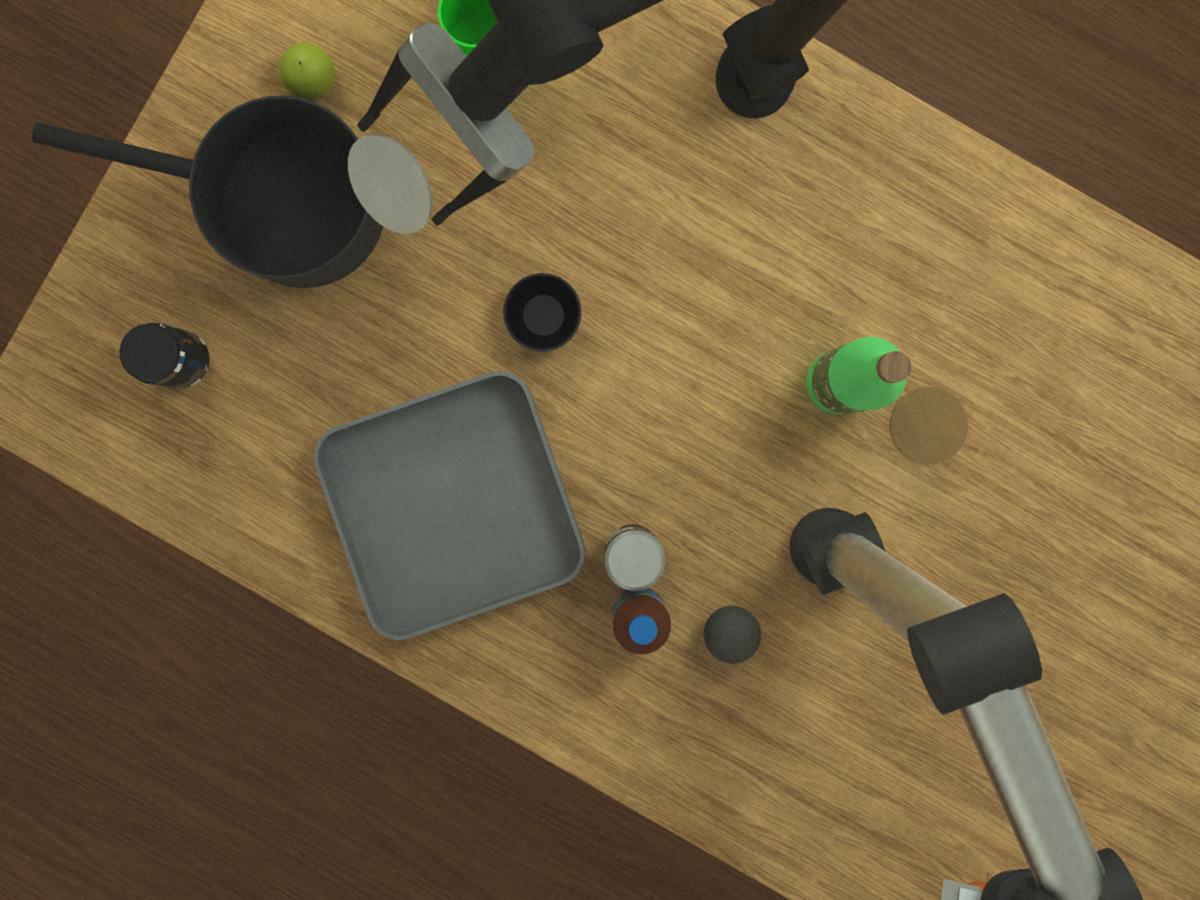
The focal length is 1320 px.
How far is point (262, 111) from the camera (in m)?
1.480
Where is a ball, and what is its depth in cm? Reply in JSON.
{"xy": [732, 634], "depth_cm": 149.5}
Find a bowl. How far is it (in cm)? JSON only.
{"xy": [542, 312], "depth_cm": 155.6}
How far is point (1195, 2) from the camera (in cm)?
239.4
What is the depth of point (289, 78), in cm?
150.6
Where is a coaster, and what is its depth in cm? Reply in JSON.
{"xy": [929, 425], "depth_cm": 155.6}
